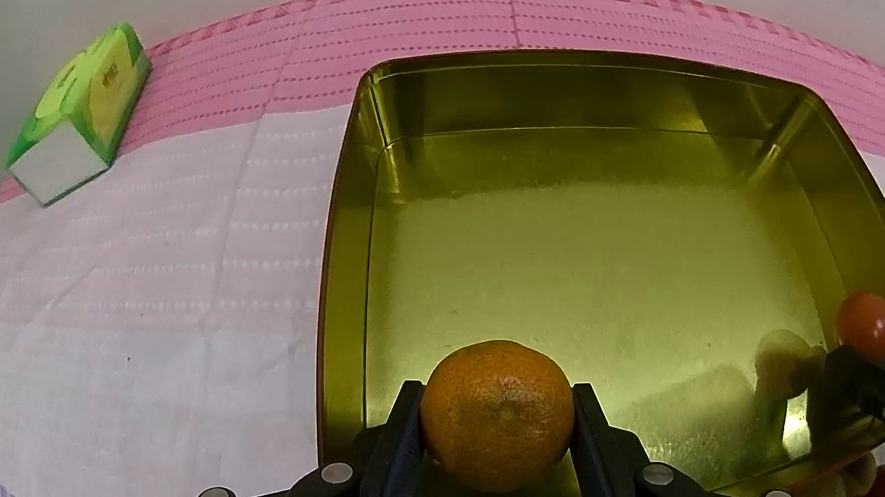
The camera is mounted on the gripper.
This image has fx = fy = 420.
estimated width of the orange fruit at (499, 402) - 4 centimeters
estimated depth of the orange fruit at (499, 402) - 10 centimeters
